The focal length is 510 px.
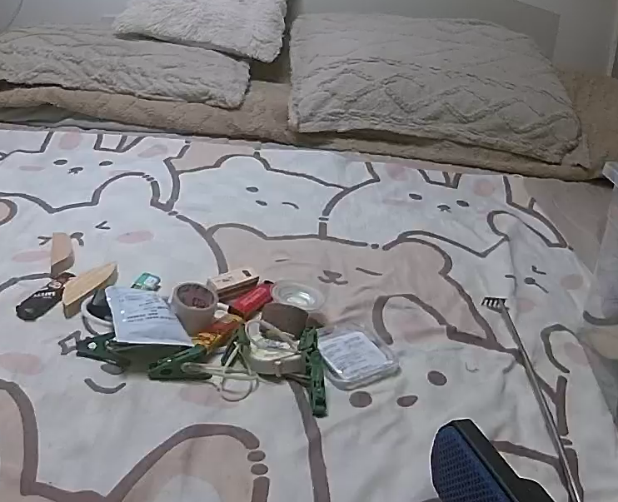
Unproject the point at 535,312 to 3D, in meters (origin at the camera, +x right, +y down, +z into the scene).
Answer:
(0.278, 0.070, 0.581)

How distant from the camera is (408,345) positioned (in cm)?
49.7

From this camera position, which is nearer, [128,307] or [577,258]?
[128,307]

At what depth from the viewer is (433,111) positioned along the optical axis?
1.039m

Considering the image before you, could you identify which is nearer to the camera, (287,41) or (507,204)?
(507,204)

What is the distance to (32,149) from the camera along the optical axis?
833 millimetres

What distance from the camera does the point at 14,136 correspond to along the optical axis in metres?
0.862

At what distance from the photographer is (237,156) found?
2.914 feet

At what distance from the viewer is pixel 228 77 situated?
1056 mm

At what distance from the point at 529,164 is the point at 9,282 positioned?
3.293 feet

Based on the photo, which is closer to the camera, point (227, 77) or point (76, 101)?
point (76, 101)

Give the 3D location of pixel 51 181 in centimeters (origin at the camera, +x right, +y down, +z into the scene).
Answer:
(-40.3, -11.6, 73.7)

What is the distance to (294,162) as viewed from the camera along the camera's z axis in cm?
89.0

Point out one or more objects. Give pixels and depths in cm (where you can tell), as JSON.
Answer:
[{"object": "thin metal rod", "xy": [538, 395], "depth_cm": 44.4}, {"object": "clear flat case", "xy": [359, 357]}, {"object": "tape roll", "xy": [196, 299], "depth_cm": 47.7}]

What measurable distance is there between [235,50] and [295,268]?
0.707m

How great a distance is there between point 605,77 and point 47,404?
1612mm

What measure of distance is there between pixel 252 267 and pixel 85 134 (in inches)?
20.74

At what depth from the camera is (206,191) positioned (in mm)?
756
